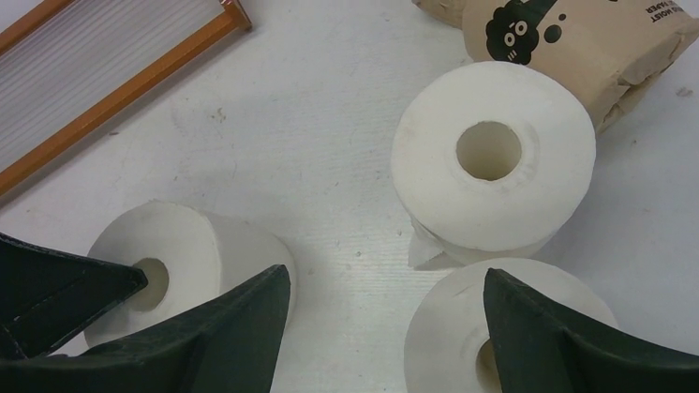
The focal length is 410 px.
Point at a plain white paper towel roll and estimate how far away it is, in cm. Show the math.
Position in the image: (494, 154)
Edges: (391, 172), (594, 148)
Apparent size = √((594 - 391)² + (172 - 148)²) = 204 px
Real size ≈ 10.9 cm
Depth = focal length · real size / apparent size = 410 · 10.9 / 204 = 21.9 cm
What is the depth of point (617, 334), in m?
0.083
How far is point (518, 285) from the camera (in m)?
0.119
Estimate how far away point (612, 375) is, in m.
0.063
